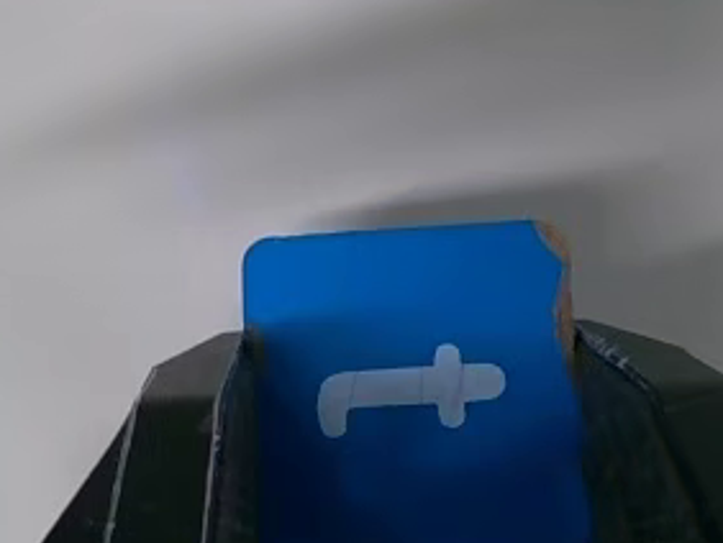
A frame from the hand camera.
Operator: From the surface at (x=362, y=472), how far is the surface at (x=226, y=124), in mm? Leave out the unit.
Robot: 61
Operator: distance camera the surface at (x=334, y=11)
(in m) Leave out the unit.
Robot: 0.139
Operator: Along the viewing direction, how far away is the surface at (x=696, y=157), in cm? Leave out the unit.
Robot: 13.2
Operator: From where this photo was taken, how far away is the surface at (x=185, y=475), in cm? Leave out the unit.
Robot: 6.9
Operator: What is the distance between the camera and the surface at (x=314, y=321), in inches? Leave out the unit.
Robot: 3.7
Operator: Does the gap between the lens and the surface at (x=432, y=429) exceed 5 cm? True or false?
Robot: True
